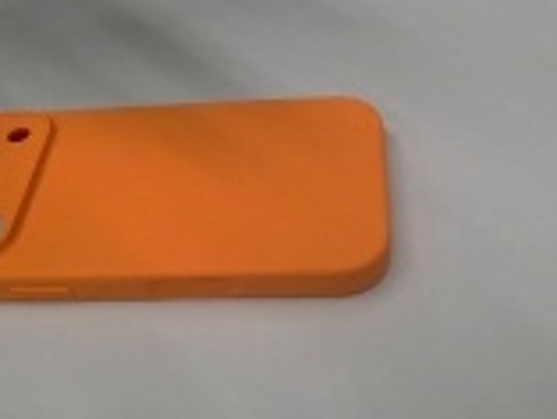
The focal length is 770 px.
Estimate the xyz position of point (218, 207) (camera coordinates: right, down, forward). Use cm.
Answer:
(-1.8, 0.0, 22.1)

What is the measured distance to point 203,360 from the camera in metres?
0.20

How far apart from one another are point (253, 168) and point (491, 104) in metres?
0.09

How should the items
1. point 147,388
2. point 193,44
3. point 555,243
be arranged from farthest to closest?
point 193,44
point 555,243
point 147,388

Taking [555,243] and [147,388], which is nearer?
[147,388]

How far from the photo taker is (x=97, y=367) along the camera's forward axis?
201mm

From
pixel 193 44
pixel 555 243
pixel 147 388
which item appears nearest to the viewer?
pixel 147 388

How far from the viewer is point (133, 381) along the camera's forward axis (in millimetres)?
197

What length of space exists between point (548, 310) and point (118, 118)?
146 millimetres

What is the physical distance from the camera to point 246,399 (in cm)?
19.0

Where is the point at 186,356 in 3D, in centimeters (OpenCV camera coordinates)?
(-2.4, 3.9, 20.1)

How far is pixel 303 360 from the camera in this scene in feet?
0.64

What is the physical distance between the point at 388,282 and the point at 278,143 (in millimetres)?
57

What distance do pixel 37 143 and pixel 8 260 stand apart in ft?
0.16

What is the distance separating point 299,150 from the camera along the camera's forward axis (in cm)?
23.5

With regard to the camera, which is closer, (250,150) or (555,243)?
(555,243)

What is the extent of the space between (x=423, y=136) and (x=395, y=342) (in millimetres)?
81

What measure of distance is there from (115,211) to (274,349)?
2.52 inches

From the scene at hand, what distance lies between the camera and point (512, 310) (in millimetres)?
201

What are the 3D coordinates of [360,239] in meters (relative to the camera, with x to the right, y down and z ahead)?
(0.022, 0.008, 0.207)

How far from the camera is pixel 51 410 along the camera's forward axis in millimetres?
193

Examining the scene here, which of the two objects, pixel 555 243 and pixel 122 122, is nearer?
pixel 555 243

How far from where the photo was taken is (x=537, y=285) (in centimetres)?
20.6
